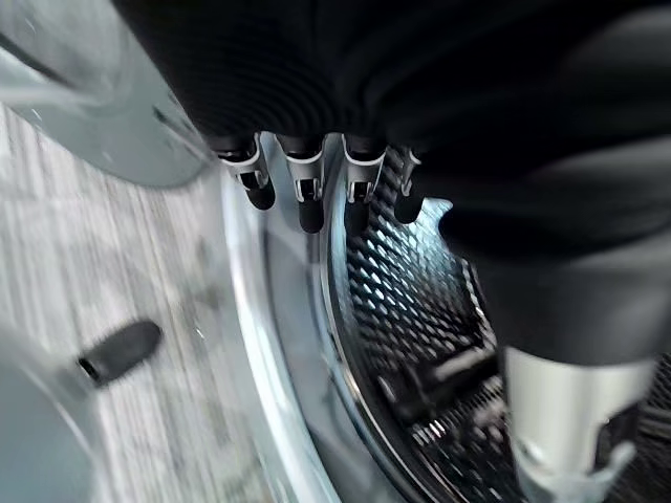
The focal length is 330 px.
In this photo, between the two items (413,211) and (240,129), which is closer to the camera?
(240,129)

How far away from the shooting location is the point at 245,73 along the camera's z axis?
0.065 m

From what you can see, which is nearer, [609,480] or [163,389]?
[609,480]

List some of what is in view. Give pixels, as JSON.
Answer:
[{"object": "perforated steel drum", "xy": [419, 282]}]

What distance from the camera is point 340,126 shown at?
0.079 meters

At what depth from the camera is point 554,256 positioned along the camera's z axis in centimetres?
6.4

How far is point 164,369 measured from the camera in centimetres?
54.5

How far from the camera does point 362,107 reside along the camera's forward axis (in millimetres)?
70

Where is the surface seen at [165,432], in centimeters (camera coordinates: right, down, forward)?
(-28.4, 26.0, 52.5)

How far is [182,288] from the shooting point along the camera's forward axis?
58.4 centimetres

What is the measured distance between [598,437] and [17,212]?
74.4 centimetres

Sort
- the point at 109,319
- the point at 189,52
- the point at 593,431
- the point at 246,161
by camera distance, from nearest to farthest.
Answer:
the point at 189,52
the point at 593,431
the point at 246,161
the point at 109,319

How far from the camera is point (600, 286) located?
0.064m

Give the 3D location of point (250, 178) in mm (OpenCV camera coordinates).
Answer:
(-38, -38, 135)

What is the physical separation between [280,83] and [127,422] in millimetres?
613

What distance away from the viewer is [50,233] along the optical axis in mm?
532

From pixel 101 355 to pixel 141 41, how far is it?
21.25 inches

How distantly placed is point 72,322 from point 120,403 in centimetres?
14.8
